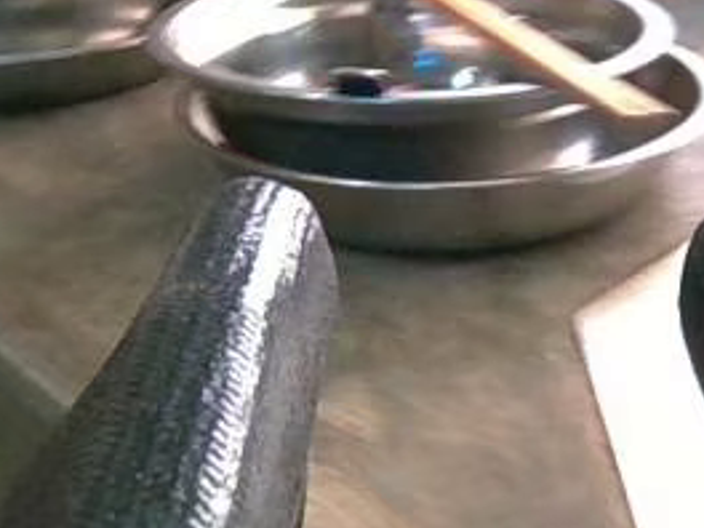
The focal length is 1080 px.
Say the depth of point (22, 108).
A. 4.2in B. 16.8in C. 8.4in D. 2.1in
B.
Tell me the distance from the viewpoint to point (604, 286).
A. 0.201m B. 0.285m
B.
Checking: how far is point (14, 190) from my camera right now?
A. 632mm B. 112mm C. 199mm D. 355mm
D.
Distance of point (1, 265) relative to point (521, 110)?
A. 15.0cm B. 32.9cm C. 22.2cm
A.
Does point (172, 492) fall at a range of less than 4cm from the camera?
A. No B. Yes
A.
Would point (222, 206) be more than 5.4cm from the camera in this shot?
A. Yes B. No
A.
